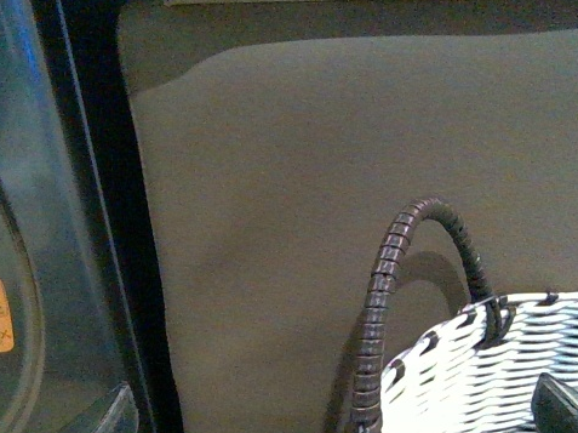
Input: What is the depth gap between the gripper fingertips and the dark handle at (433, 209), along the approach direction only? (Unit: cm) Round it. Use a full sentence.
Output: In the pointing direction, the distance still to close between the jaws and the dark handle at (433, 209) is 14 centimeters.
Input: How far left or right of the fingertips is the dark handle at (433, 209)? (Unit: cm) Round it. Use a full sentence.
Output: The left/right displacement of the dark handle at (433, 209) relative to the tool tip is 6 centimeters right.
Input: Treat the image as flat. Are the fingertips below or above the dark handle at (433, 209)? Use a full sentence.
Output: In the image, the fingertips are below the dark handle at (433, 209).
